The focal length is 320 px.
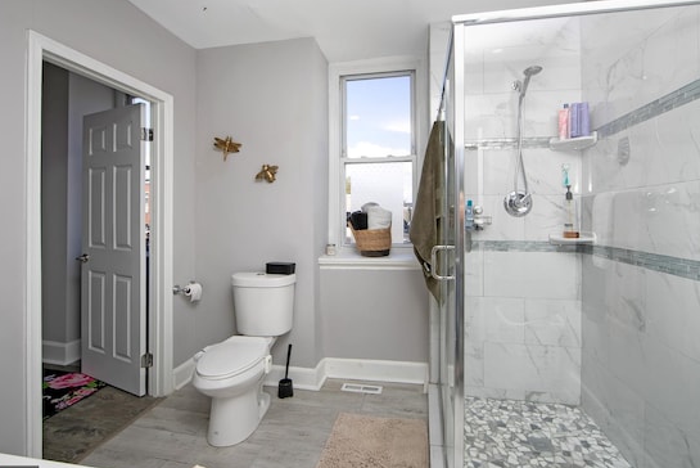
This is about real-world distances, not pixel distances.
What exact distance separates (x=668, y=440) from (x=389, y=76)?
2569 millimetres

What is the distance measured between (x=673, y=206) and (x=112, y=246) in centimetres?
298

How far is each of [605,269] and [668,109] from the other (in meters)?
0.73

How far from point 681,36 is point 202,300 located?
2.83 metres

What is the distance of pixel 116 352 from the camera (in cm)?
221

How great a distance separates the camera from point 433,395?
6.60 feet

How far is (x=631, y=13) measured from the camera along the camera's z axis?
1.10 metres

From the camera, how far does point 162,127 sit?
81.0 inches

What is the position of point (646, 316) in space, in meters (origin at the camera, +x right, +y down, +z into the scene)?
(1.19, 0.33, 1.24)

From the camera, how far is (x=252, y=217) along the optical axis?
2.27 meters

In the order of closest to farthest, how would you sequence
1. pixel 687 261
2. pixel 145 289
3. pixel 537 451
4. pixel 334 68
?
1. pixel 687 261
2. pixel 537 451
3. pixel 145 289
4. pixel 334 68

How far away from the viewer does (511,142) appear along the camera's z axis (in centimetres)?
166

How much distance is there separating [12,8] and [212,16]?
935 millimetres

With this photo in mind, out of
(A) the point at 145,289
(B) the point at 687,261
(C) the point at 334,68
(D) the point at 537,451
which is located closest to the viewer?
(B) the point at 687,261

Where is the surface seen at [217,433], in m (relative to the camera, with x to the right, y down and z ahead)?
(-0.66, 1.00, 1.68)

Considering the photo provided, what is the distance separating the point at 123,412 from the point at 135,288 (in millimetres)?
715

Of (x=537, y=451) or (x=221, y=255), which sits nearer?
(x=537, y=451)

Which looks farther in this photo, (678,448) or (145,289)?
(145,289)

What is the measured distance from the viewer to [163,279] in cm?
210

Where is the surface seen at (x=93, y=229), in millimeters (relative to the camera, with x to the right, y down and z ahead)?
(-1815, -42, 2325)

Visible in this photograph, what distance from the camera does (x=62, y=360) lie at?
258 cm

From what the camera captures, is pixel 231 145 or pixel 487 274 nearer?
pixel 487 274

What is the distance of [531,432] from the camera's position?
61.3 inches
